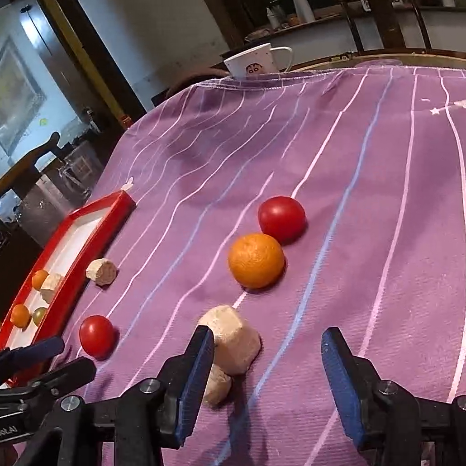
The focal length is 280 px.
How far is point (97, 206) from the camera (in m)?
0.39
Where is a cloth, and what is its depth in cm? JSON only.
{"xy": [454, 249], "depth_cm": 13.1}
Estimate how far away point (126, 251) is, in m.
0.28
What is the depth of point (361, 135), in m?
0.25
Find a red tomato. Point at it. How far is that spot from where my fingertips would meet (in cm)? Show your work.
Where the fingertips would meet: at (268, 336), depth ≈ 12.9 cm
Red tomato: at (281, 216), depth ≈ 18.1 cm
Ahead = object depth − fingertip depth = 18.1 − 12.9 = 5.2 cm
Right of the fingertips ≈ 0.9 cm
Down from the fingertips ≈ -6.5 cm
Total distance = √(ahead² + right² + down²) = √(5.2² + 0.9² + (-6.5)²) = 8.4 cm
